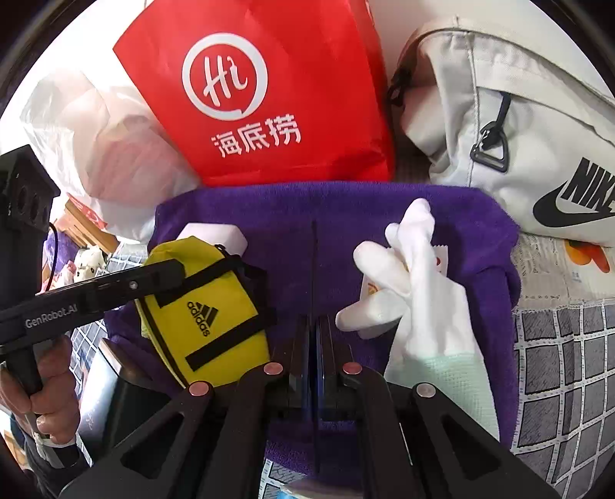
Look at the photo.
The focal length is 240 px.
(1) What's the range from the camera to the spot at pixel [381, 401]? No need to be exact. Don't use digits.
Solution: six centimetres
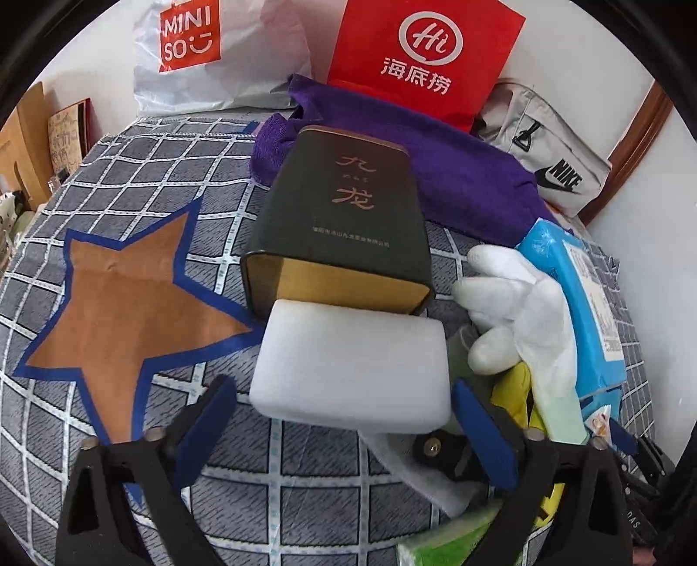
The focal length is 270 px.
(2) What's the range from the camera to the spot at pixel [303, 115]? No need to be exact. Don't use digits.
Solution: twenty-two centimetres
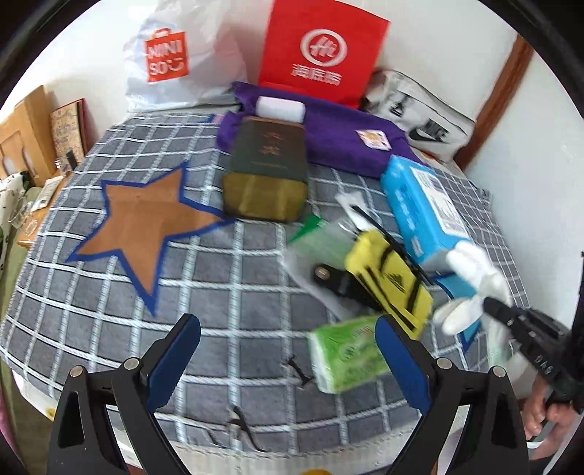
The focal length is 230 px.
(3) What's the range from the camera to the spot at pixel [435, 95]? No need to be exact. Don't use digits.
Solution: thirty-five centimetres
